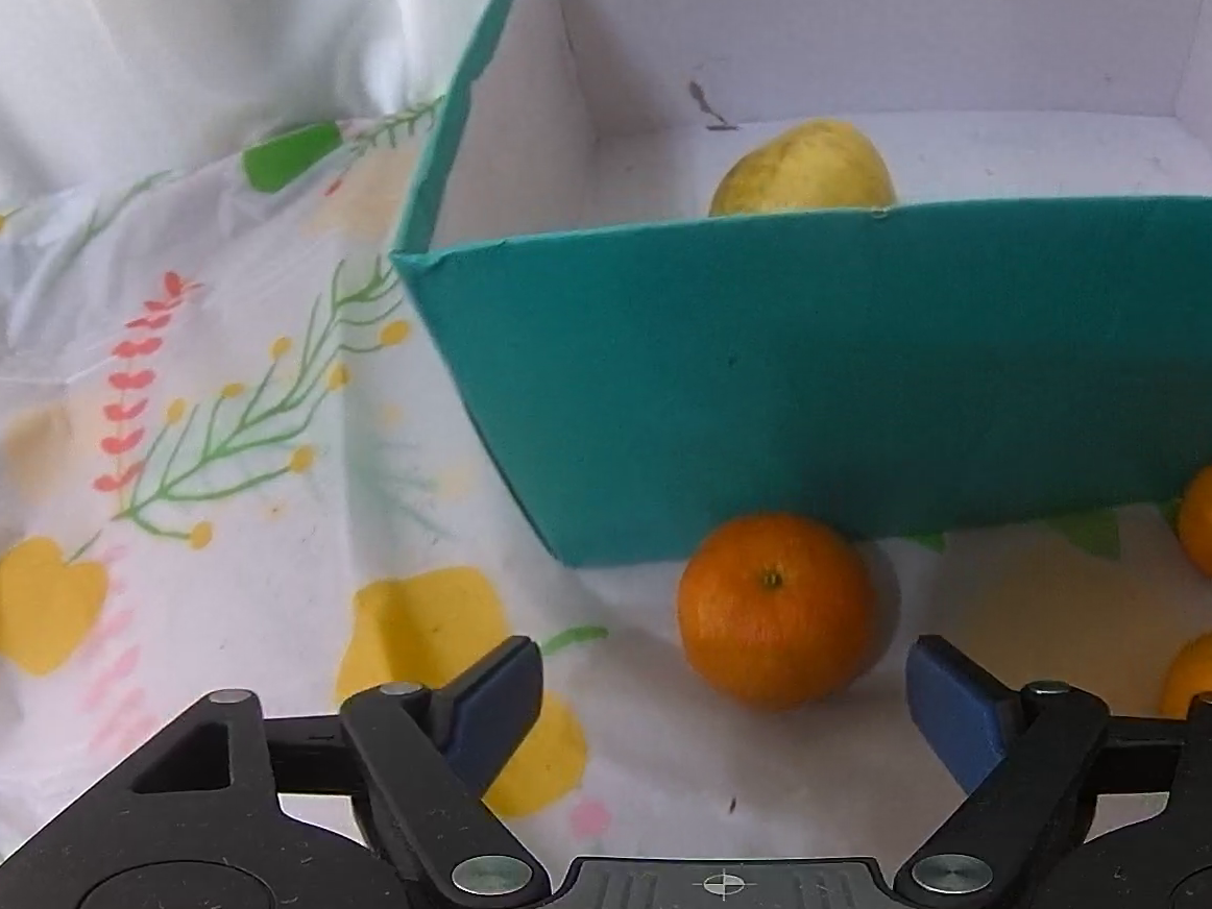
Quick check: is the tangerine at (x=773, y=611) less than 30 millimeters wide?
Nope.
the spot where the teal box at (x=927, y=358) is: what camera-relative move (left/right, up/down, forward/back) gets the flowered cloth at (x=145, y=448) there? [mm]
Right: 267 millimeters, up: 15 millimeters, back: 109 millimeters.
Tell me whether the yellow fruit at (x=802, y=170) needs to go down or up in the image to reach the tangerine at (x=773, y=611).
Down.
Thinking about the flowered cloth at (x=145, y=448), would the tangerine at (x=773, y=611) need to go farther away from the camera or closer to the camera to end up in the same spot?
Farther.
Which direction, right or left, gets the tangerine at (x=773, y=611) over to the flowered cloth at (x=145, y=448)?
Left.
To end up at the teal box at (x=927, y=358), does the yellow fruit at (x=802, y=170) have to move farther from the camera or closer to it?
Closer.
